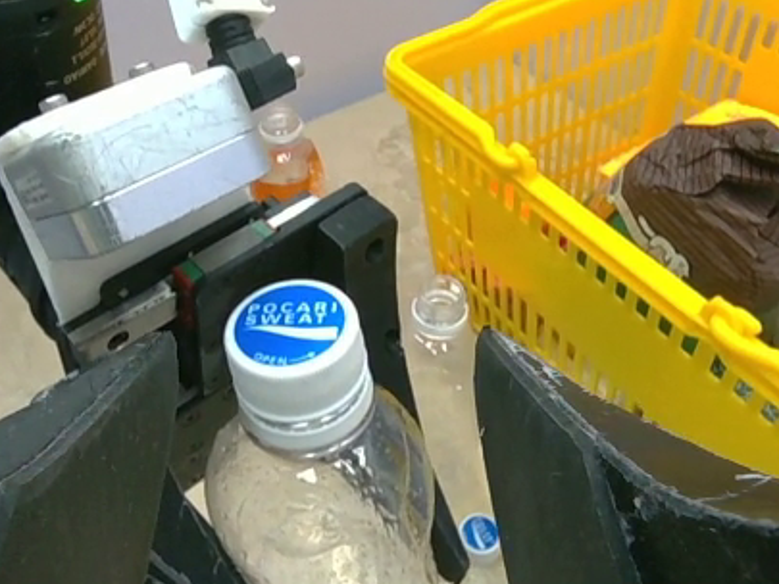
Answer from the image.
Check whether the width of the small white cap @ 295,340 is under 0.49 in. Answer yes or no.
No.

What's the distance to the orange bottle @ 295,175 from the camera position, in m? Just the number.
0.541

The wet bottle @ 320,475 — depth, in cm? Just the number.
17.0

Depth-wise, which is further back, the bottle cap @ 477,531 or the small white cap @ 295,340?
bottle cap

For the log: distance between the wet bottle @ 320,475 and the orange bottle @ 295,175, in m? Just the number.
0.387

